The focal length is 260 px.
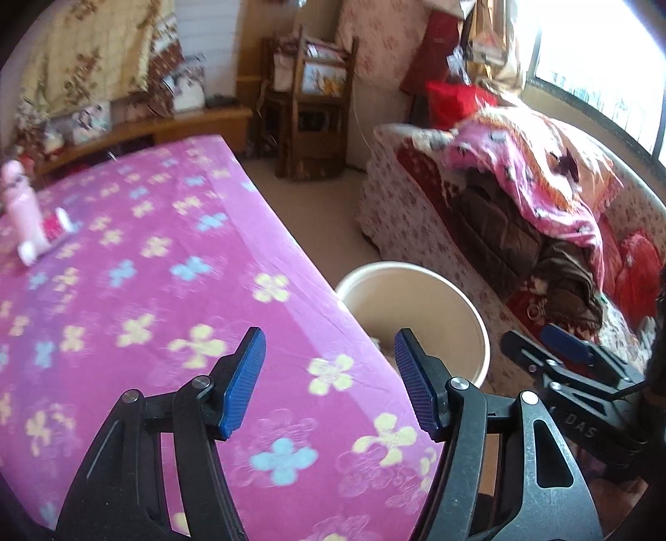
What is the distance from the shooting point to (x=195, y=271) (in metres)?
0.255

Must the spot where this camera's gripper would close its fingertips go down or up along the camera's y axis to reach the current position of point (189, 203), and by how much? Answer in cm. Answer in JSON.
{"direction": "up", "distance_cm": 14.1}

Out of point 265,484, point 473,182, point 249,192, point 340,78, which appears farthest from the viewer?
point 340,78

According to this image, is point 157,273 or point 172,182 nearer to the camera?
point 157,273

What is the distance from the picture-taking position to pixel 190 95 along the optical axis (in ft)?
3.605

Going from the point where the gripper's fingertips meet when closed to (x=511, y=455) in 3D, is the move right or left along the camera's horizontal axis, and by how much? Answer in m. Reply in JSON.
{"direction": "right", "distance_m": 0.057}

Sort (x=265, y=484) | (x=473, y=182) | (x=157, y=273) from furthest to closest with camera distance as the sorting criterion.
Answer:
(x=473, y=182), (x=157, y=273), (x=265, y=484)

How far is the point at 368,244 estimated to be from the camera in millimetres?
1082

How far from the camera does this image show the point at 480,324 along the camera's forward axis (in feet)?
1.215

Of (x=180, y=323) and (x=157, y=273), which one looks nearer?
(x=180, y=323)

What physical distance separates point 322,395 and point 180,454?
0.156m

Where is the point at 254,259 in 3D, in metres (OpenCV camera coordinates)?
(-0.085, -0.014, 0.284)

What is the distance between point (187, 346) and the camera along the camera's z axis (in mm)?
193

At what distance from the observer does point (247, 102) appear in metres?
1.355

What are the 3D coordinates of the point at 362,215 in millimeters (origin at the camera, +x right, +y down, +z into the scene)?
(136, -235, 1045)

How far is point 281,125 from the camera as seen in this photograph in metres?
1.222

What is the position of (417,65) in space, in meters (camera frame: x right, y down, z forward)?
(0.504, -1.183, 1.050)

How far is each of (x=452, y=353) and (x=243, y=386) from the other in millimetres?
453

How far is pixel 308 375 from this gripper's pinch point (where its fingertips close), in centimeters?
8.5

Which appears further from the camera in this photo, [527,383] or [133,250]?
[527,383]

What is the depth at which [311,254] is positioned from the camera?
995 millimetres

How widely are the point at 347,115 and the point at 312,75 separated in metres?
0.343

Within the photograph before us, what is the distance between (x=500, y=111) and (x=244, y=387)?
878 millimetres

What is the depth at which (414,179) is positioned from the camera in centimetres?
67.7

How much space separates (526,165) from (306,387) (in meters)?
0.716

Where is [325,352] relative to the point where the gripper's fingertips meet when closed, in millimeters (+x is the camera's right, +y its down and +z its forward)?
(-4, 35, 85)

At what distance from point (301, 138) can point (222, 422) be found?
1397 mm
